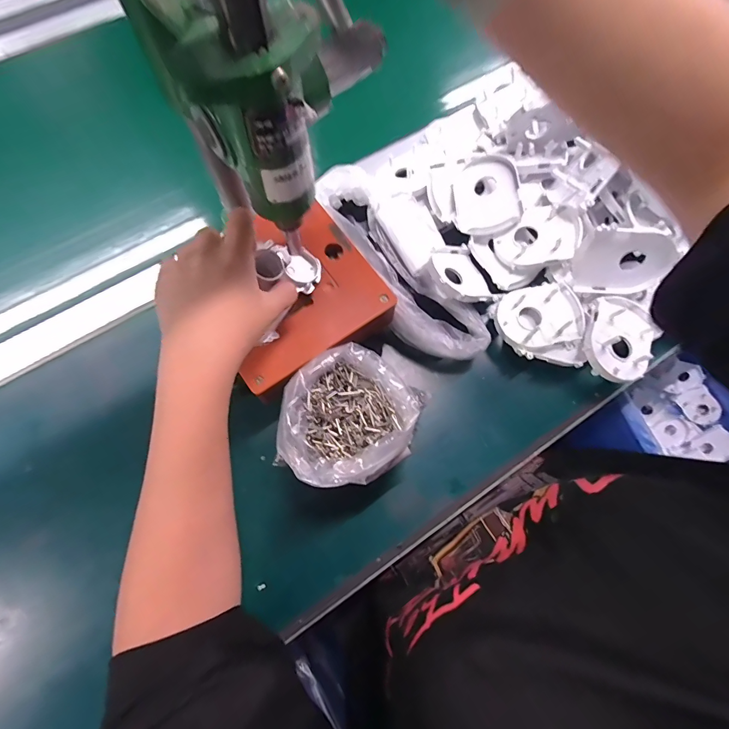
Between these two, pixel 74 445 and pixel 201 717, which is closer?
pixel 201 717

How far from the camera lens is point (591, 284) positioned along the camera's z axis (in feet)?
1.32

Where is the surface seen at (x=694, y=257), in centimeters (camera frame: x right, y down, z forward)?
(18.3, -5.9, 21.8)

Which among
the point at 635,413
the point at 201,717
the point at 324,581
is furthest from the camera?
the point at 635,413

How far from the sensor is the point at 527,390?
42.3cm

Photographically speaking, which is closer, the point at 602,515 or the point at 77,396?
the point at 602,515

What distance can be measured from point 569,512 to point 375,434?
0.14 meters

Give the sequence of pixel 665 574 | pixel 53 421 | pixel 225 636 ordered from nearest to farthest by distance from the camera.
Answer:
pixel 665 574
pixel 225 636
pixel 53 421

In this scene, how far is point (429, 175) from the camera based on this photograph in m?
0.44

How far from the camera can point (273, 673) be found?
0.827 feet

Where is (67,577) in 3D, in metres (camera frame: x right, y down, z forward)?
(-0.277, 0.198, 0.368)

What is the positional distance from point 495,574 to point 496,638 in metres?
0.04

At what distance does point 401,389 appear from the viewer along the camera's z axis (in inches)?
12.56

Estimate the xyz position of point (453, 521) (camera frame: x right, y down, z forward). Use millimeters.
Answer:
(87, 152, 384)

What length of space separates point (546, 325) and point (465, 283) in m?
0.09

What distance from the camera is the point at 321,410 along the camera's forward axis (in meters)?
0.33

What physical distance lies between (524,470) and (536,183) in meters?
0.31

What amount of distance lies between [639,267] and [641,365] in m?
0.11

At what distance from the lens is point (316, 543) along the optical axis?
1.196 feet

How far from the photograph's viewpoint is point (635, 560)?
0.20 metres

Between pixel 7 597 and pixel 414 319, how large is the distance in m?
0.44

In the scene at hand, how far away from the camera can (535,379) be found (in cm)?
42.0
